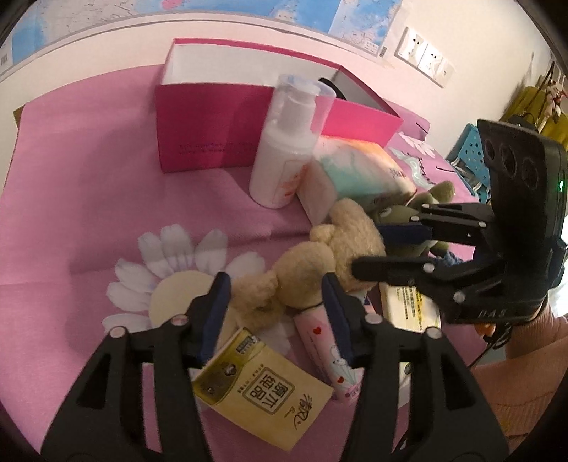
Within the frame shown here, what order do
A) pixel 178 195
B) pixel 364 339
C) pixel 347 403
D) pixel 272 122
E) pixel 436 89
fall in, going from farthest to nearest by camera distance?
pixel 436 89, pixel 178 195, pixel 272 122, pixel 347 403, pixel 364 339

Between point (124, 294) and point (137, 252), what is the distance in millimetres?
35

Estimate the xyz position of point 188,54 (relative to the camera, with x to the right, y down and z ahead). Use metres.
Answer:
(-0.121, -0.233, 0.217)

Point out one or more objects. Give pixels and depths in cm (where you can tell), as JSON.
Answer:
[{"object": "table", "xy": [71, 213]}, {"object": "pink box", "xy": [213, 124], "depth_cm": 16.7}]

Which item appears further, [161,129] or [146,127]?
[146,127]

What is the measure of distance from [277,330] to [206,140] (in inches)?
6.57

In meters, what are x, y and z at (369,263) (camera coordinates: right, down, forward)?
(0.056, 0.024, 0.122)

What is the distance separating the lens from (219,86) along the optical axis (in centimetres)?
13.6

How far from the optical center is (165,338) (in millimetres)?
65

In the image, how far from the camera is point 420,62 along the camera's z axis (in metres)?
0.339

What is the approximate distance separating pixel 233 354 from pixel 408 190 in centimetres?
21.8

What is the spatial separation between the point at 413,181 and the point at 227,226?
31.7cm

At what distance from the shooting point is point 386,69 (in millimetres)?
361

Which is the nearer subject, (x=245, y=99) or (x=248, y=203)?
(x=245, y=99)

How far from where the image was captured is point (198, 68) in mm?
243

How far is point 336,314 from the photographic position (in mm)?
83

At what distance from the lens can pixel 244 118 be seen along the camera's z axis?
17.1 centimetres

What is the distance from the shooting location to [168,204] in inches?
6.89
